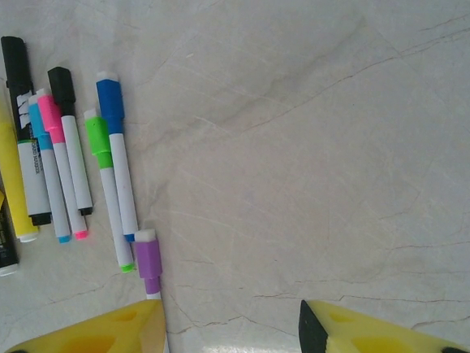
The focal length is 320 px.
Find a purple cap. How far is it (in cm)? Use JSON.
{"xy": [145, 244], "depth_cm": 20.7}
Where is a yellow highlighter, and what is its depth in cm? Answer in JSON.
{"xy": [1, 126], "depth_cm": 25.9}
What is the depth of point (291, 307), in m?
0.180
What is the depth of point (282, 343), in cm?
18.4
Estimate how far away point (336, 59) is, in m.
0.159
